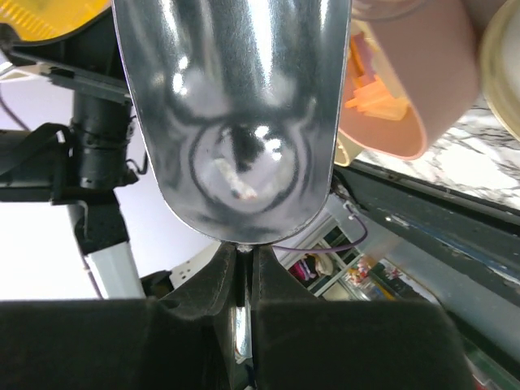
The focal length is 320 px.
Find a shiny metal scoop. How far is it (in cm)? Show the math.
Pixel: (236, 80)
Endpoints: (140, 122), (336, 122)
Size in the image = 336 - 140 = 196 px
Real size ≈ 5.9 cm
Distance = focal length * real size / size in the image = 320 * 5.9 / 196 = 9.6 cm
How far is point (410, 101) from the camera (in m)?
0.13
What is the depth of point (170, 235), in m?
0.85
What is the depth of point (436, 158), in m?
0.24
